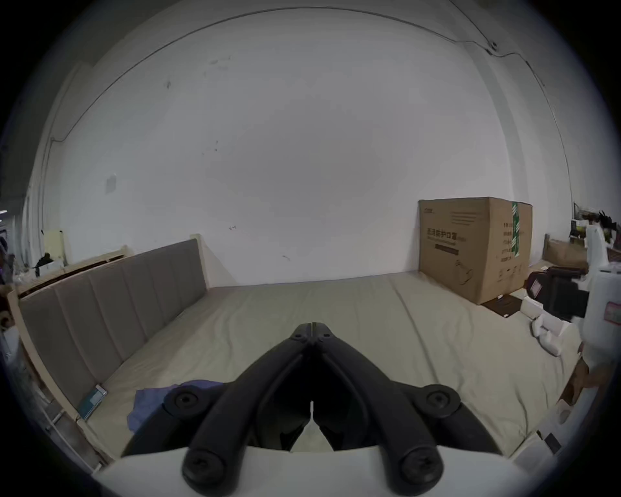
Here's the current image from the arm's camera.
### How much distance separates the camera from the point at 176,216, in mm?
1083 millimeters.

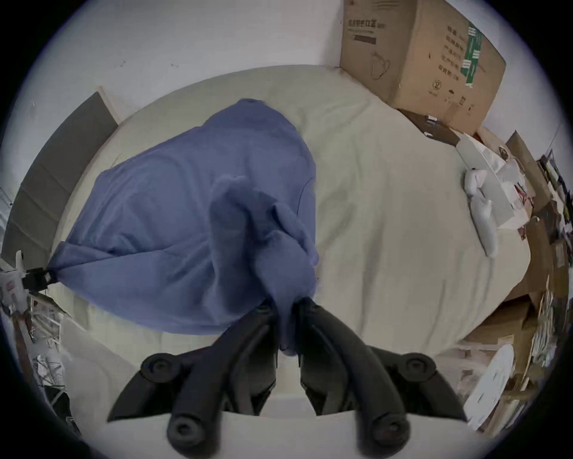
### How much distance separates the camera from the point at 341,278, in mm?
175 millimeters.

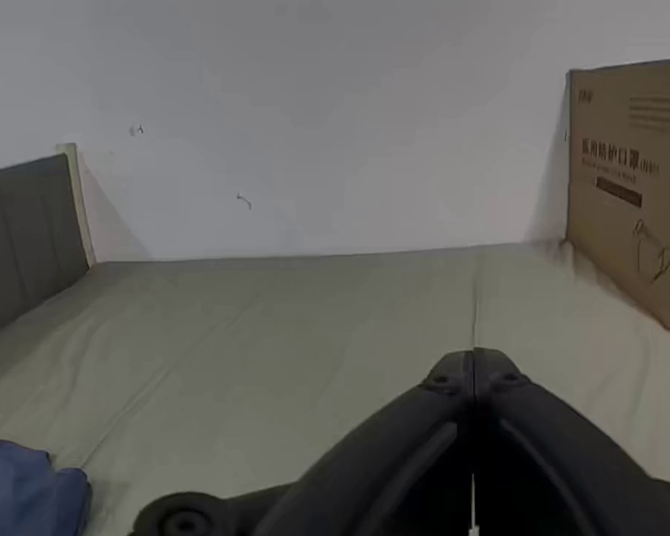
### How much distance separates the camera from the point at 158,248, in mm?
1276 millimeters.

